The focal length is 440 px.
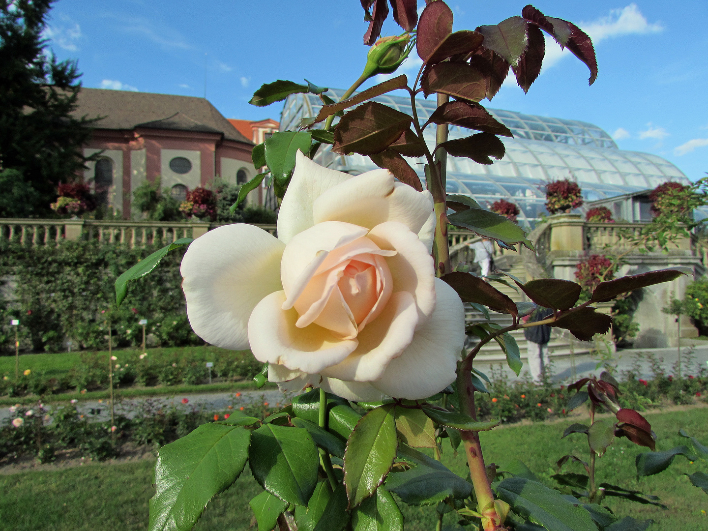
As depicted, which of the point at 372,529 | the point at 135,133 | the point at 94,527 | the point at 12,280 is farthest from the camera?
the point at 135,133

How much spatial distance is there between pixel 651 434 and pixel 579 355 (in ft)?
28.5

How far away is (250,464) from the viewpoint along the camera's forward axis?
451 millimetres

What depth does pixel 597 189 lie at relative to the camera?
16.8 metres

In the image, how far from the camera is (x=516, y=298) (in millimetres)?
8320

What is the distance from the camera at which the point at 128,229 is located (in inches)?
430

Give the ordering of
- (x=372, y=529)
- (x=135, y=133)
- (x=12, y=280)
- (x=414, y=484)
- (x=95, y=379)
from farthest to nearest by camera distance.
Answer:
(x=135, y=133)
(x=12, y=280)
(x=95, y=379)
(x=414, y=484)
(x=372, y=529)

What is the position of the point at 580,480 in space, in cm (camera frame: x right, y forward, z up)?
(66, 127, -62)

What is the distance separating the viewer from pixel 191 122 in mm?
19781

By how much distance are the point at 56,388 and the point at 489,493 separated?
23.9 feet

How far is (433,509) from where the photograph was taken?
2.65 m

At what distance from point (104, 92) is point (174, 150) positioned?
240 inches

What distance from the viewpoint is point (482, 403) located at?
5.13 meters

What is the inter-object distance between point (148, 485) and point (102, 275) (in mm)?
8071

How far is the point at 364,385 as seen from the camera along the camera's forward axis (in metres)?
0.41

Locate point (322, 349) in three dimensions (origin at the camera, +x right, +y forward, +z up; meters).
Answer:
(-0.03, 0.36, -0.07)

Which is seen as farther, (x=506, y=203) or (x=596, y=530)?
(x=506, y=203)

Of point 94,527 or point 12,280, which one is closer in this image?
point 94,527

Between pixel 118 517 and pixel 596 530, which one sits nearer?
pixel 596 530

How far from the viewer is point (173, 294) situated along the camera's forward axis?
1028cm

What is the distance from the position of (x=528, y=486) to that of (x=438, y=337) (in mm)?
393

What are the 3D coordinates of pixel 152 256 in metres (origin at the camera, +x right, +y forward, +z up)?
(-0.27, 0.58, 0.01)

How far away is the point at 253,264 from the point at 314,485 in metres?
0.23
